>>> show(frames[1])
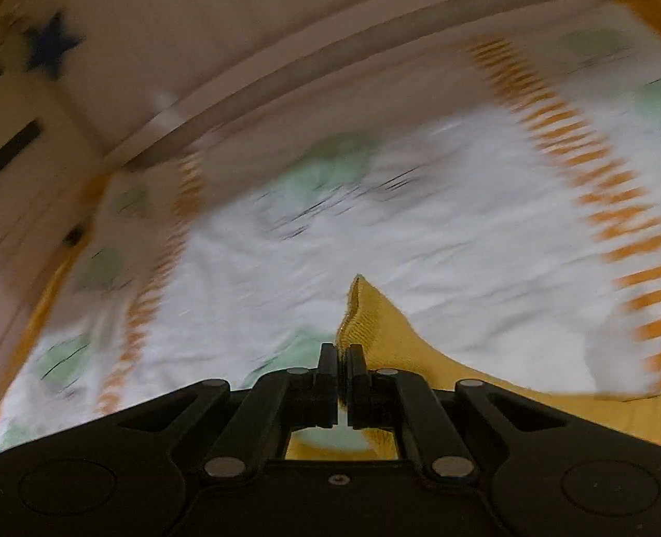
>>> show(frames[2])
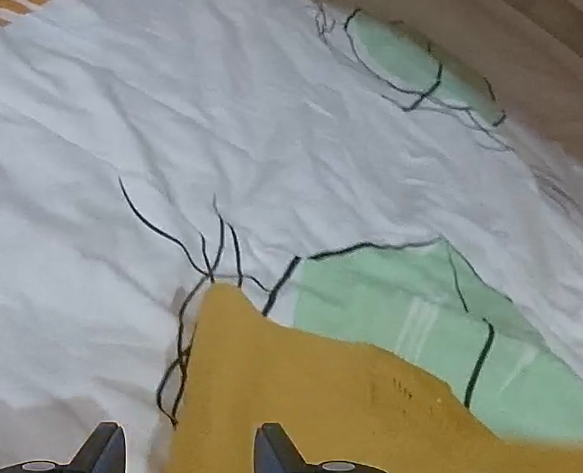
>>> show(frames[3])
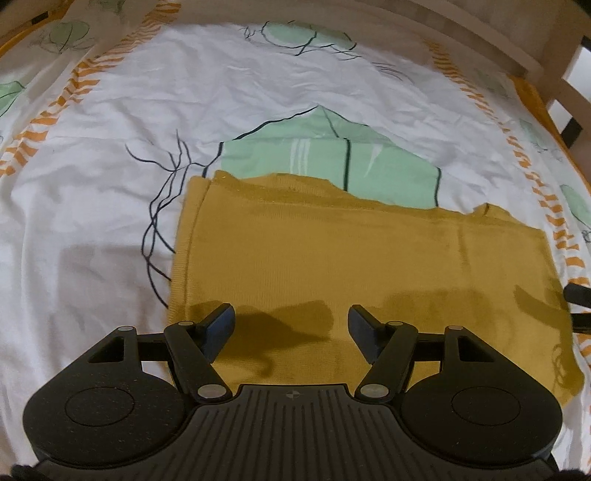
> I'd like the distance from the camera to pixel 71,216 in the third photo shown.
18.2 cm.
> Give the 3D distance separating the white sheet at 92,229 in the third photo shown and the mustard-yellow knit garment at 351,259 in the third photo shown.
20.9 cm.
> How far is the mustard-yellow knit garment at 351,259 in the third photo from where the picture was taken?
20.3 cm.
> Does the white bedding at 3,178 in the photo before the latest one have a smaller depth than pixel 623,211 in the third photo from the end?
Yes.
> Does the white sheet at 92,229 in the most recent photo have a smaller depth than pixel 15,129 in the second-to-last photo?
Yes.
